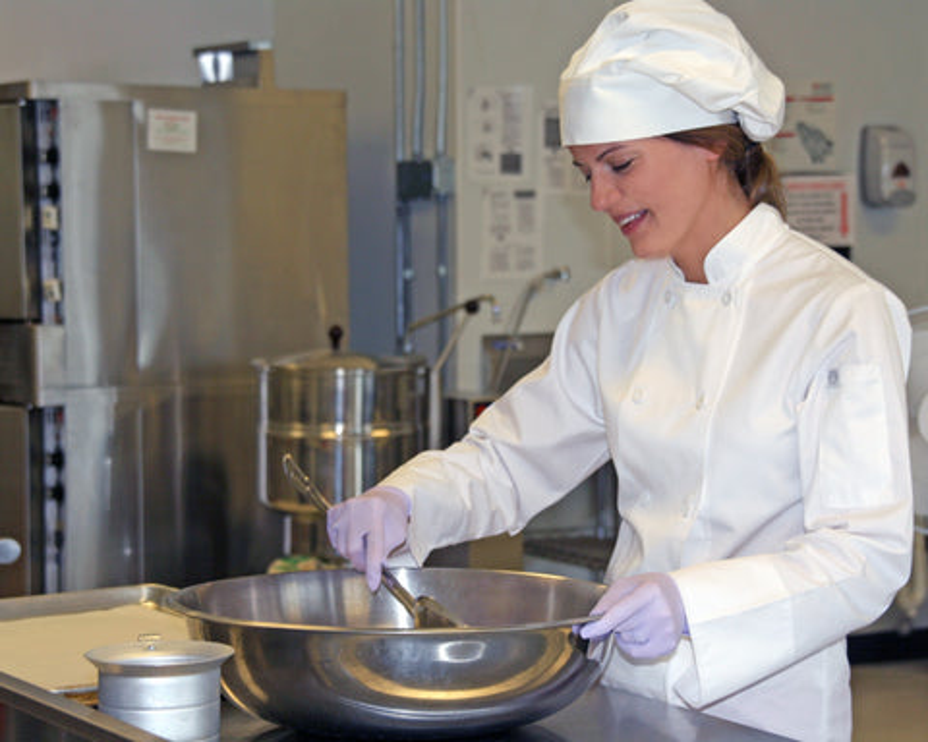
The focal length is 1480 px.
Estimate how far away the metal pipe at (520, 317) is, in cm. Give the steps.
Edge pixels: (564, 266), (489, 389)
Physical size ≈ 42.6 cm
Apparent size = √((564 - 489)² + (389 - 266)²) = 144 px
Distance from the camera = focal length × physical size / apparent size = 1480 × 42.6 / 144 = 437.8 cm
